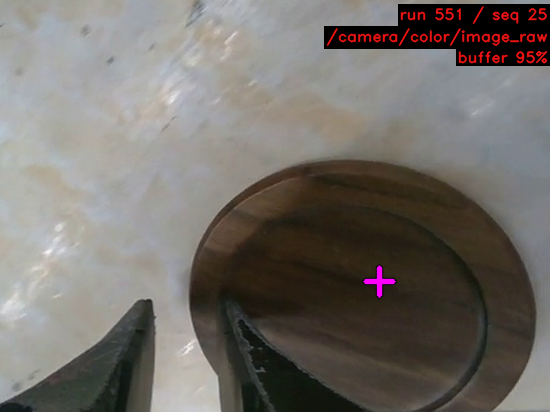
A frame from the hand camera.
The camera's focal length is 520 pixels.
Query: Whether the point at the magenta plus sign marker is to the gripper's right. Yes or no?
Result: yes
